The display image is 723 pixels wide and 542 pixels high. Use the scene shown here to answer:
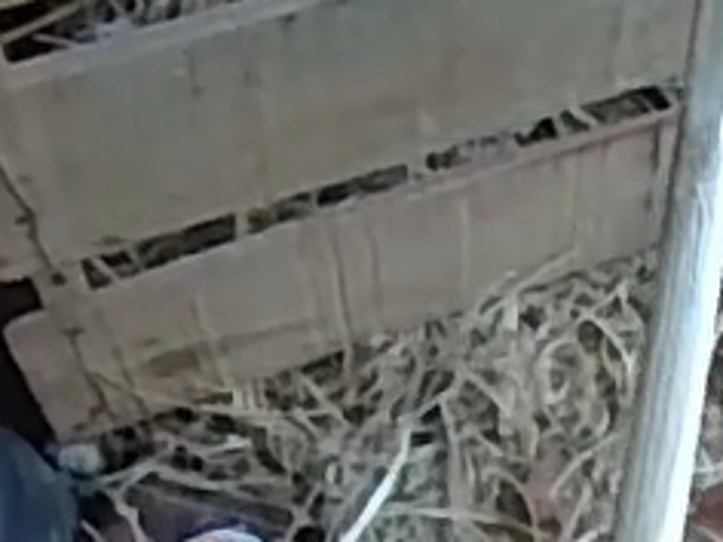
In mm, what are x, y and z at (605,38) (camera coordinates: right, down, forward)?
(70, -67, 491)

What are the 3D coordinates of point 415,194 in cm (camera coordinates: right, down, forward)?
(1.7, -2.5, 55.3)

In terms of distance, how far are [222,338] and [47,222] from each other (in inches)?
4.77

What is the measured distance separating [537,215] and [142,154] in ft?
0.53

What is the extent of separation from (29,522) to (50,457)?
0.06 m

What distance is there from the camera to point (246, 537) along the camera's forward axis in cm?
58.1

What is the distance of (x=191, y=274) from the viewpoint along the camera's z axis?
547 mm

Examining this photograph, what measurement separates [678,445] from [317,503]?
9.56 inches

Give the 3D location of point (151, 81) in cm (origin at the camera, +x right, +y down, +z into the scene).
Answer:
(-5.2, -4.7, 43.6)

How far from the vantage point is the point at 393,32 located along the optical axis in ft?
1.49

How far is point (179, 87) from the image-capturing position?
0.44 metres

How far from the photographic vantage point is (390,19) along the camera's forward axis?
1.479 feet

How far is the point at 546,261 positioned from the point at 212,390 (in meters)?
0.13

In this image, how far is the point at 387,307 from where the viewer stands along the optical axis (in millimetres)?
601

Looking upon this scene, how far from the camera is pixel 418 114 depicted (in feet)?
1.63

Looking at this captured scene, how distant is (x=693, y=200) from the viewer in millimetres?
384

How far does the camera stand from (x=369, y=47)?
45.8cm

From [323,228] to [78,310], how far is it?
0.265 ft
